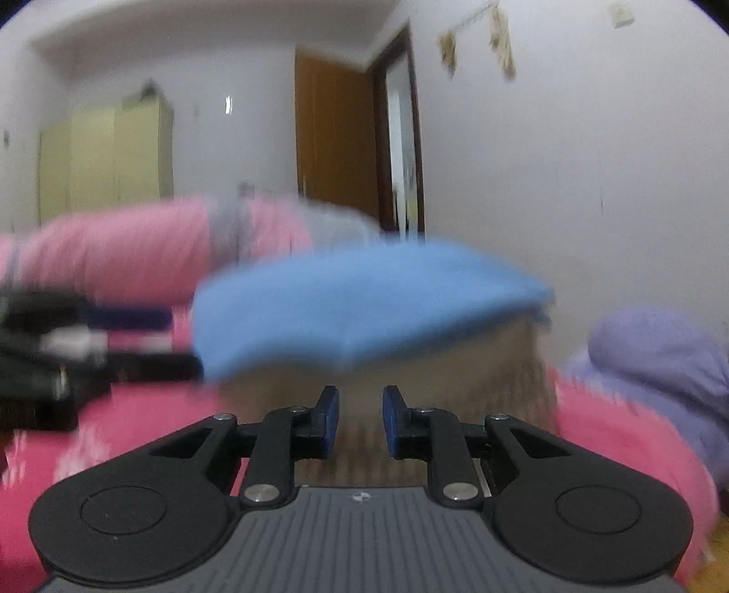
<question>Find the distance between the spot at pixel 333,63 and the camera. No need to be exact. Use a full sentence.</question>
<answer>The spot at pixel 333,63 sits 84 in from the camera.</answer>
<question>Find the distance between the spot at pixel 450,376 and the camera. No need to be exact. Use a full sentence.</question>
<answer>The spot at pixel 450,376 sits 8 in from the camera.</answer>
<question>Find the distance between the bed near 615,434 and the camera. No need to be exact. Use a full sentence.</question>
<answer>The bed near 615,434 sits 8 in from the camera.</answer>
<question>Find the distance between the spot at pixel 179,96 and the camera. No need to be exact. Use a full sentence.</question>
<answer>The spot at pixel 179,96 sits 80 in from the camera.</answer>
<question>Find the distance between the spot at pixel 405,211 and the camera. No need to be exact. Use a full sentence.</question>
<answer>The spot at pixel 405,211 sits 99 in from the camera.</answer>
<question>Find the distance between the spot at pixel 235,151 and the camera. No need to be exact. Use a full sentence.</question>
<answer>The spot at pixel 235,151 sits 90 in from the camera.</answer>
